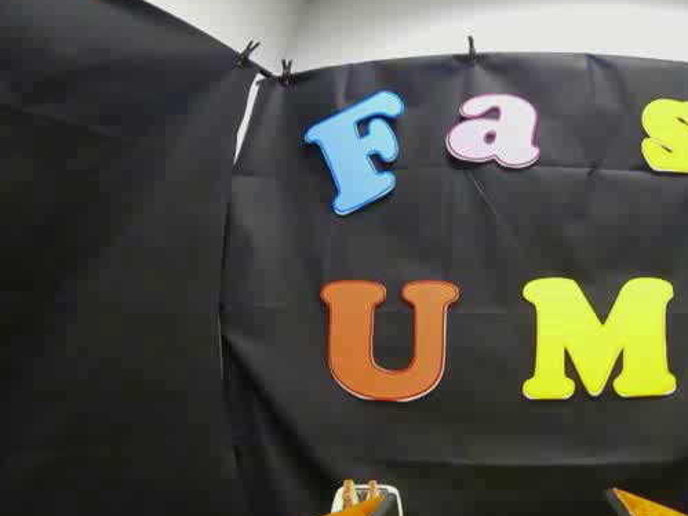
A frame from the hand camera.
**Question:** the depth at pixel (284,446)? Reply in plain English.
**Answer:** The camera depth at pixel (284,446) is 98.5 centimeters.

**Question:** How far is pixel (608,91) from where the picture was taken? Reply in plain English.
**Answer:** The range from the camera to pixel (608,91) is 89.6 centimeters.

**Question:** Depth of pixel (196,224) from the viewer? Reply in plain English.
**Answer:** The camera sees pixel (196,224) at a depth of 103.9 centimeters.

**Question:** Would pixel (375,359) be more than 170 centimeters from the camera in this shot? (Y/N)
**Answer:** N

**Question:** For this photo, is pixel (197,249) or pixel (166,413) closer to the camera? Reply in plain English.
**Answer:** Between pixel (197,249) and pixel (166,413), the one closer to the camera is pixel (166,413).

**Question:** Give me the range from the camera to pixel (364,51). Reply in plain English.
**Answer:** The estimated depth of pixel (364,51) from the camera is 125.1 centimeters.

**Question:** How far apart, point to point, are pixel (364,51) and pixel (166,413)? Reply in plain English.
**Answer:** The direct distance between pixel (364,51) and pixel (166,413) works out to 121.8 centimeters.

